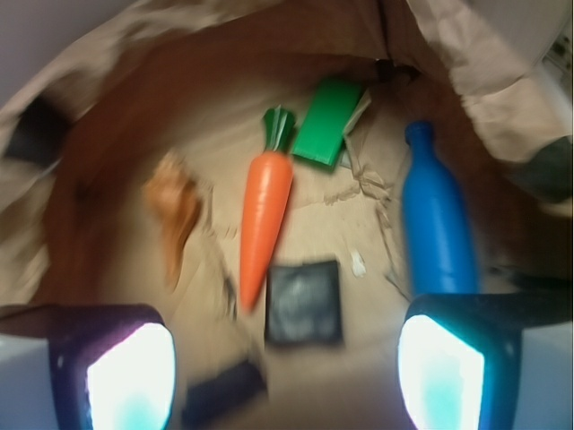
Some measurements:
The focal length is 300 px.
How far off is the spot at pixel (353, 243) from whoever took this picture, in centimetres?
The spot at pixel (353, 243) sits about 19.4 centimetres away.
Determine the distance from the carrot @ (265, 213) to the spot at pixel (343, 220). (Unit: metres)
The distance is about 0.052 metres.
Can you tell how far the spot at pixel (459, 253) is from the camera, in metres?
About 0.157 metres.
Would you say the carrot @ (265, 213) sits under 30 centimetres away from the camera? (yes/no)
Yes
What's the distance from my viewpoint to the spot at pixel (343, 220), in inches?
Depth: 7.8 inches.
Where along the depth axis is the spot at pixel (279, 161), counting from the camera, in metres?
Somewhere near 0.202 metres.
